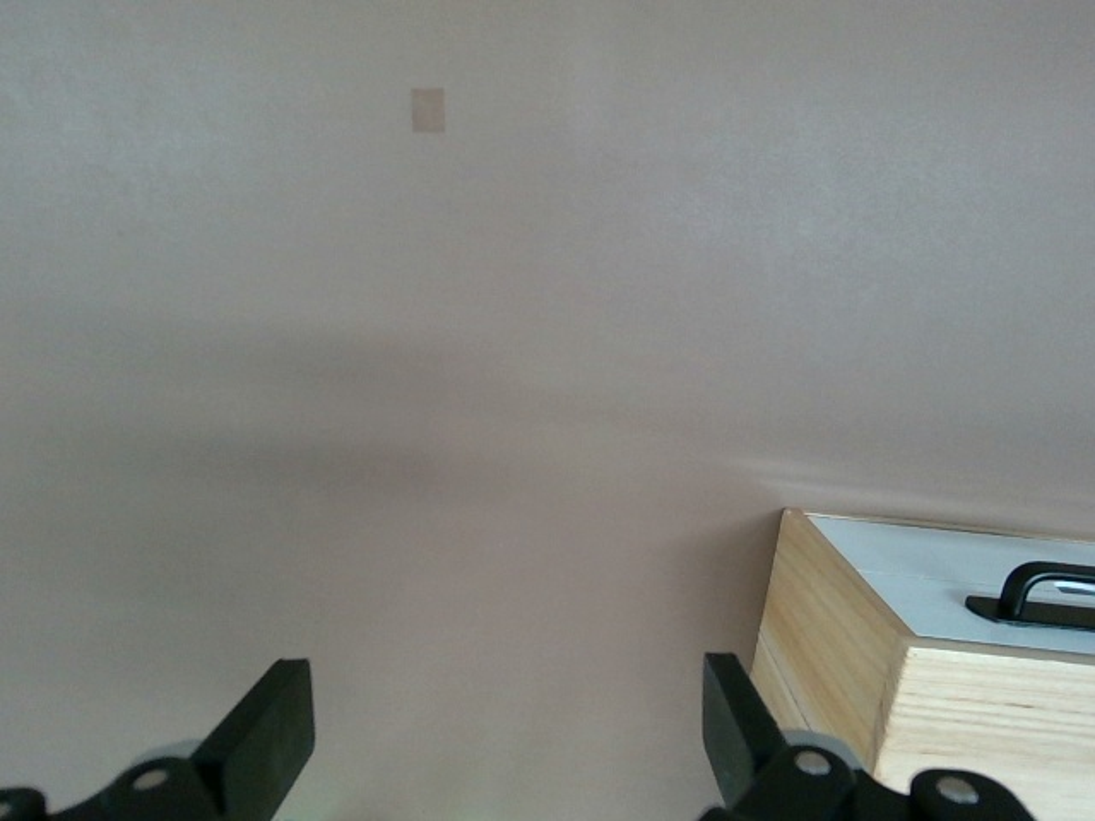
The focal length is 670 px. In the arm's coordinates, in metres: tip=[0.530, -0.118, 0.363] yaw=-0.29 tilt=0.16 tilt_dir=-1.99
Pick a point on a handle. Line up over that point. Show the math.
Handle: pixel (1010, 608)
Where the gripper would land: (549, 381)
Error right in the picture ~ 0.275 m
Error up in the picture ~ -0.109 m
Picture right, in the arm's axes = (cos(yaw), sin(yaw)) = (cos(-0.29), sin(-0.29)) = (0.958, -0.286)
Picture up, in the arm's axes = (-sin(yaw), cos(yaw)) = (0.286, 0.958)
Move = error right * picture right + error up * picture up = 0.275 * (0.958, -0.286) + (-0.109) * (0.286, 0.958) = (0.232, -0.183) m
New position = tip + move = (0.530, -0.118) + (0.232, -0.183) = (0.762, -0.301) m
Distance to move = sqrt(0.232**2 + (-0.183)**2) = 0.295 m
Lined up before the move (within 0.02 m)? 0.295 >= 0.02, so no
